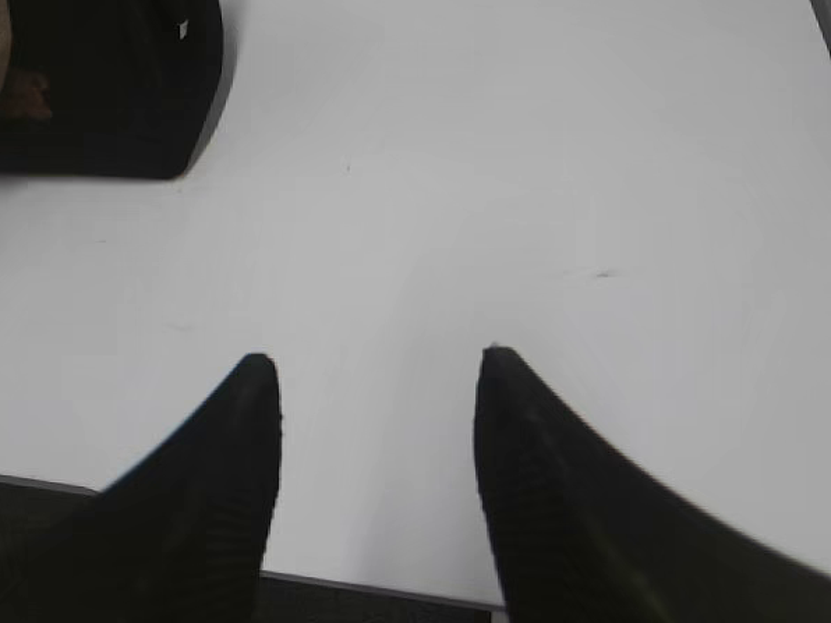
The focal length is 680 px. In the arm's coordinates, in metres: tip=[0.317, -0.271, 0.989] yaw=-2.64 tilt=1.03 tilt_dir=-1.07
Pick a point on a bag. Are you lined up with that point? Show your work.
Bag: pixel (103, 92)
Going straight down, the gripper lands at: (375, 587)
Offset right in the image ≈ -0.146 m
Offset up in the image ≈ 0.248 m
Image right, in the arm's axes = (cos(yaw), sin(yaw)) = (cos(-2.64), sin(-2.64)) = (-0.877, -0.481)
Image up, in the arm's axes = (-sin(yaw), cos(yaw)) = (0.481, -0.877)
Move = offset right * image right + offset up * image up = -0.146 * (-0.877, -0.481) + 0.248 * (0.481, -0.877) = (0.247, -0.147) m
Target = tip + move = (0.317, -0.271) + (0.247, -0.147) = (0.564, -0.418) m
Length of the move = sqrt(0.247^2 + (-0.147)^2) = 0.287 m
Lined up (within 0.02 m)? 0.287 >= 0.02, so no
